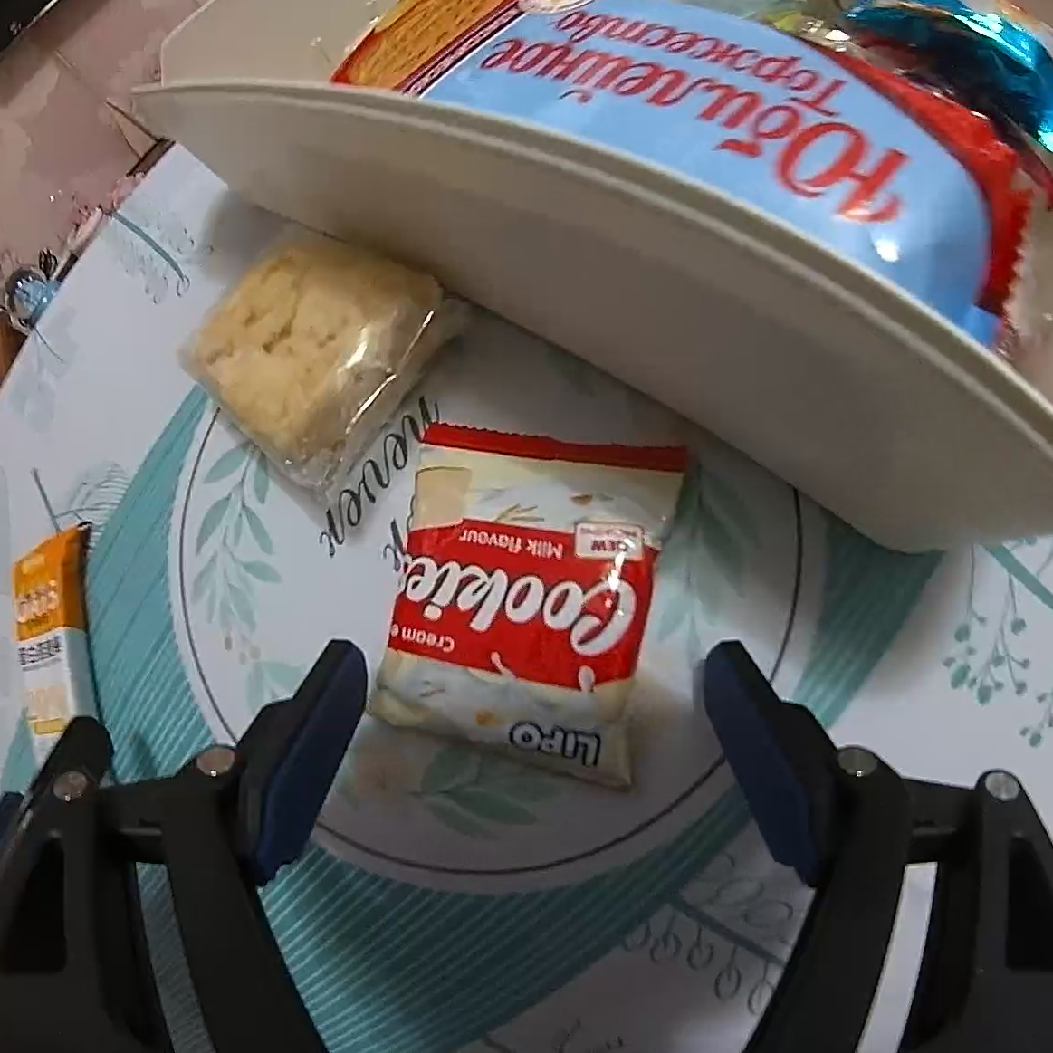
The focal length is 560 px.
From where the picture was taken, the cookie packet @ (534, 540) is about 0.125 m away.
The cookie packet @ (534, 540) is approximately 0.057 m in width.
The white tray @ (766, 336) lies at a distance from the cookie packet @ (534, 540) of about 0.070 m.
